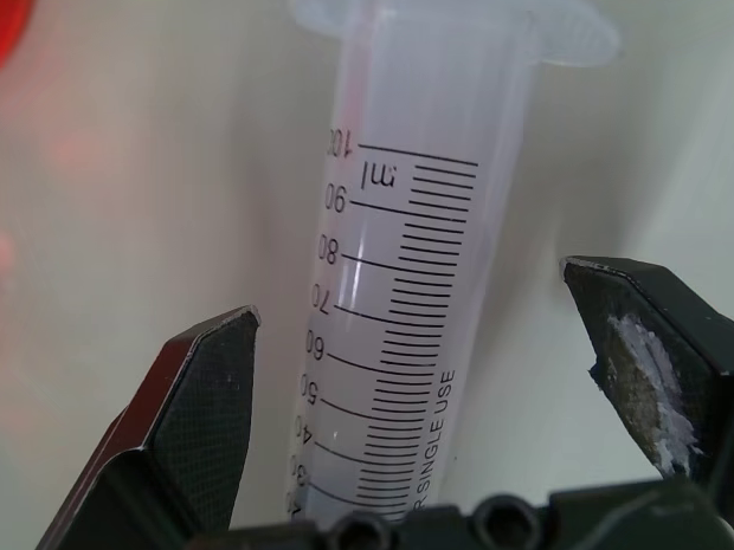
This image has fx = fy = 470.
more distant of point (508, 329) / point (200, 427) = Point (508, 329)
the syringe seen at (403, 311) camera depth = 8 cm
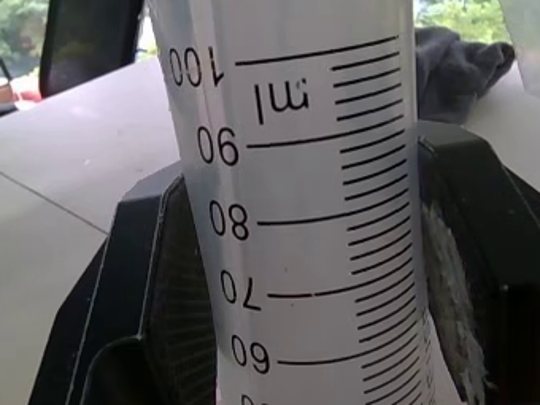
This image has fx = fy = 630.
point (408, 218) camera depth = 9 cm
